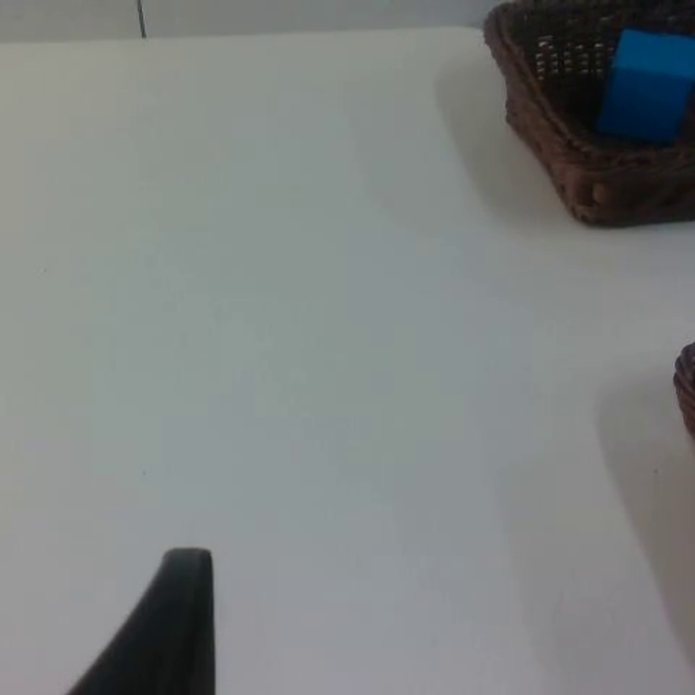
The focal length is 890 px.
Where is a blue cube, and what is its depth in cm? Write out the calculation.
Pixel: (652, 80)
Opposite edges: (636, 138), (663, 35)
Span in pixels = √((663 - 636)² + (138 - 35)²) = 106 px
True span ≈ 6.7 cm
Distance from the camera = focal length · true span / span in pixels = 890 · 6.7 / 106 = 56.3 cm
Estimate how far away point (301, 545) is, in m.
0.44
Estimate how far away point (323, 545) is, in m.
0.44
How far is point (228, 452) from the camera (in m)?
0.48
